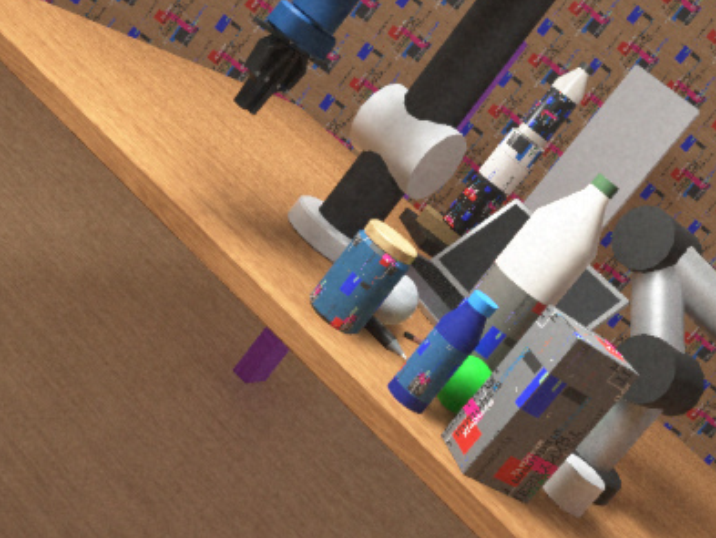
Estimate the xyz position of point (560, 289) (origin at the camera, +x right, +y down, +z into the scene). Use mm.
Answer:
(233, 23, 1120)

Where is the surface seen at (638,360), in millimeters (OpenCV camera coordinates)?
(330, 107, 1141)

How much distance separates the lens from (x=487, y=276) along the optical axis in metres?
1.146

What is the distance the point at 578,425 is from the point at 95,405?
1.568 meters

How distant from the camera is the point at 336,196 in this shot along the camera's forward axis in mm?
1323

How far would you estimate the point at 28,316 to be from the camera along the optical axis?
2.444 metres

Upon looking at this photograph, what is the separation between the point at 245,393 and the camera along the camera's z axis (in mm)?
2873

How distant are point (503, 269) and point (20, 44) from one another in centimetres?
64.9

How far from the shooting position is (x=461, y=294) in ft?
5.304

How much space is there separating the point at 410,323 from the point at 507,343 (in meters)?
0.204

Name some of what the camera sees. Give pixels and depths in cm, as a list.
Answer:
- cylinder (574, 486): 107.1 cm
- can (472, 206): 179.8 cm
- bottle (441, 352): 100.8 cm

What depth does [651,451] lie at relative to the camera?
1624 millimetres

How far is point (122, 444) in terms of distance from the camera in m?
2.248

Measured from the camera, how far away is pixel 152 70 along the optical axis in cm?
156.2

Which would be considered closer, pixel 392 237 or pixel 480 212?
pixel 392 237

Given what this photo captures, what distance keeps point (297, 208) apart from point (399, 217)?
58.5 cm

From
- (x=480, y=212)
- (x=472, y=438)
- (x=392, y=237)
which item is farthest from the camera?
(x=480, y=212)

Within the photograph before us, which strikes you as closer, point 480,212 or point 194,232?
point 194,232
